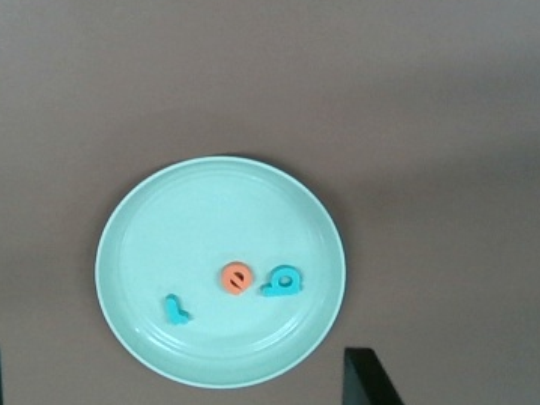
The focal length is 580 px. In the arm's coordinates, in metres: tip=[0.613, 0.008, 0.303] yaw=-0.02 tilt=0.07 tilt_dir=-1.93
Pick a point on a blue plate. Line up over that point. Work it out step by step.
Blue plate: at (203, 214)
Going straight down, the gripper lands at: (207, 158)
Gap right in the image ≈ -0.004 m
Gap up in the image ≈ -0.050 m
Image right, in the arm's axes = (cos(yaw), sin(yaw)) = (cos(-0.02), sin(-0.02)) = (1.000, -0.020)
Image up, in the arm's axes = (-sin(yaw), cos(yaw)) = (0.020, 1.000)
Move = gap right × image right + gap up × image up = -0.004 × (1.000, -0.020) + (-0.050) × (0.020, 1.000) = (-0.005, -0.050) m
Goal = tip + move = (0.613, 0.008) + (-0.005, -0.050) = (0.608, -0.042) m
Distance to move = √((-0.005)² + (-0.050)²) = 0.050 m
Lined up to begin with (within 0.02 m)? 0.050 ≥ 0.02, so no
